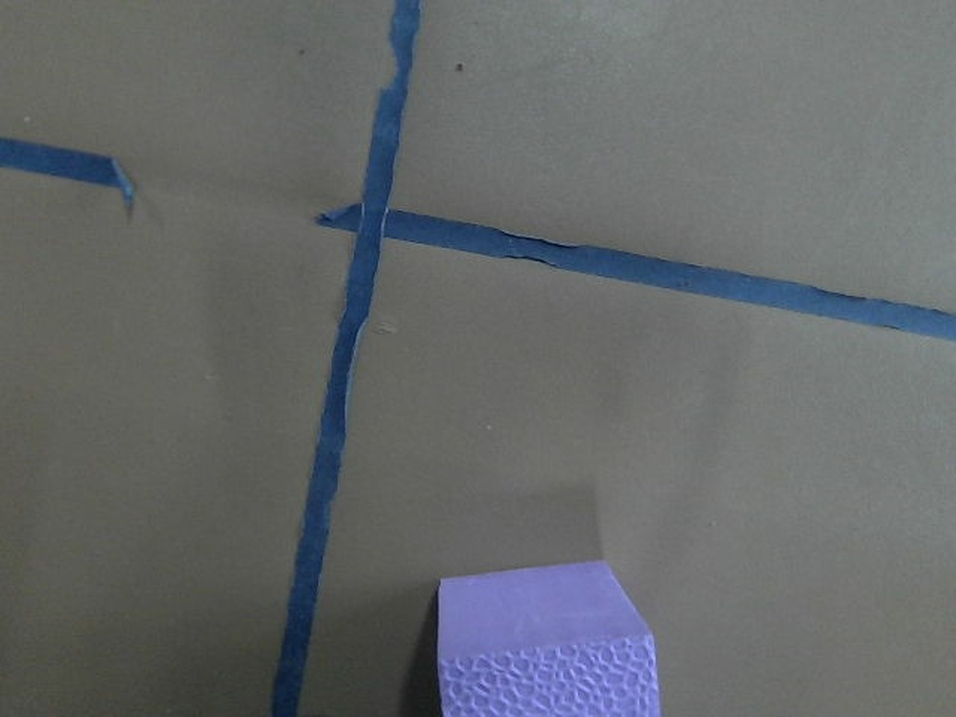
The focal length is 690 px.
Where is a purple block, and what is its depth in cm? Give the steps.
Position in the image: (535, 641)
Opposite edges: (439, 639), (652, 639)
Apparent size = 652 - 439 = 213 px
Actual size: about 6.0 cm
Distance = focal length * actual size / apparent size = 690 * 6.0 / 213 = 19.4 cm
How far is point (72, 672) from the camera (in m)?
0.244
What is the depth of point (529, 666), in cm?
18.9
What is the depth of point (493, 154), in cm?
24.2
